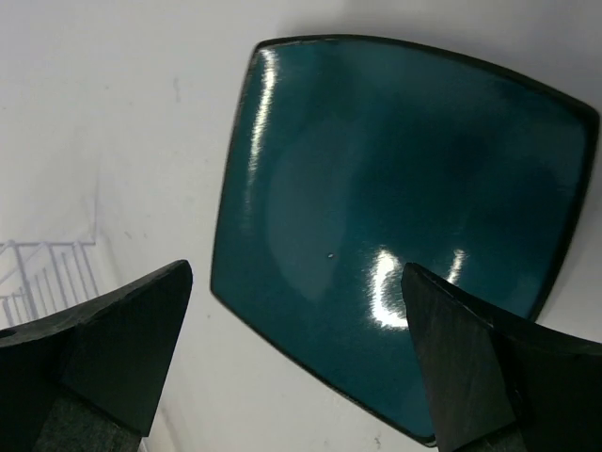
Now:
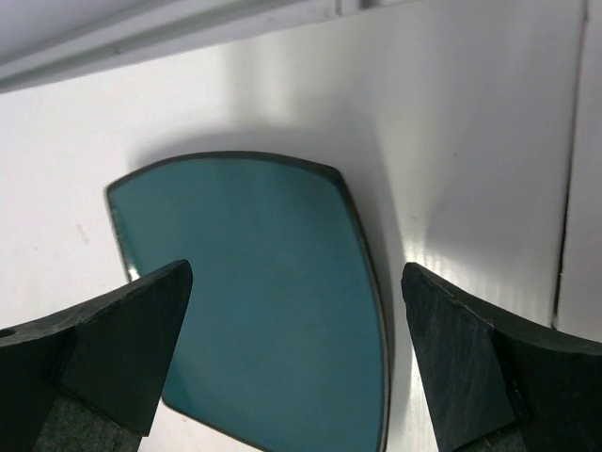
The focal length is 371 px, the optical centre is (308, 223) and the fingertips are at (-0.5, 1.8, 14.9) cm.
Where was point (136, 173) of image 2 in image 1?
[298, 39]
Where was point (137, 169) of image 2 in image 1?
[304, 36]
